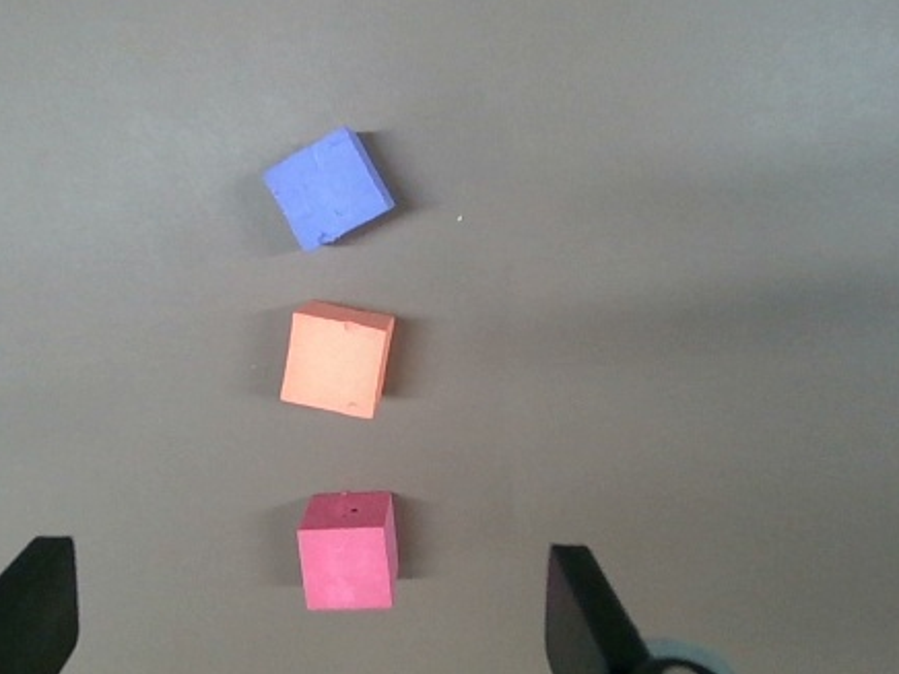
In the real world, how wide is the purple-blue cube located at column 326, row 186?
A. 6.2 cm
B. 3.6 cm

A

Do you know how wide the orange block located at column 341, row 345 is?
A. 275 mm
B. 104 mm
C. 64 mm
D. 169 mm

C

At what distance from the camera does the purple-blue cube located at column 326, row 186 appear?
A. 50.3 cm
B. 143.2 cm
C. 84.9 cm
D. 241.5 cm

A

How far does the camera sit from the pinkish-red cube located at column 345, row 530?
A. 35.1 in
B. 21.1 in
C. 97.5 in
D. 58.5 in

B

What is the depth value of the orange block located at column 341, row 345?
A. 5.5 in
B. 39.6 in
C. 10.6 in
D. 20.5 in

D

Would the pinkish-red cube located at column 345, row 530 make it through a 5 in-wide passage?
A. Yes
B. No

A

